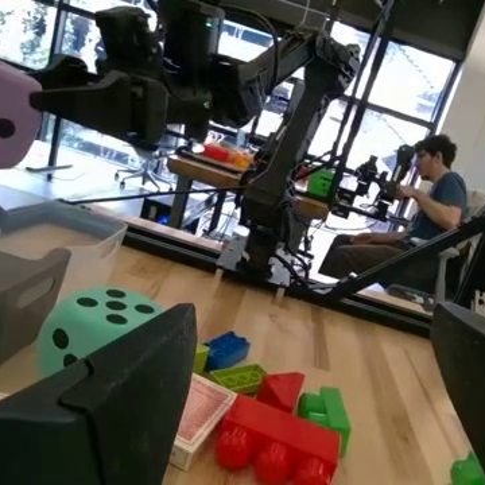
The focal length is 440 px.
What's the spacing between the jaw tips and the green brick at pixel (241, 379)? 354mm
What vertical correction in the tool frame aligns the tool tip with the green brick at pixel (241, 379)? down by 221mm
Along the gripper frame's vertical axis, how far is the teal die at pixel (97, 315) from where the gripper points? down by 113mm
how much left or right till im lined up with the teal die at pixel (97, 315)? left by 156mm
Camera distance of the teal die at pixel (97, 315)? 342mm
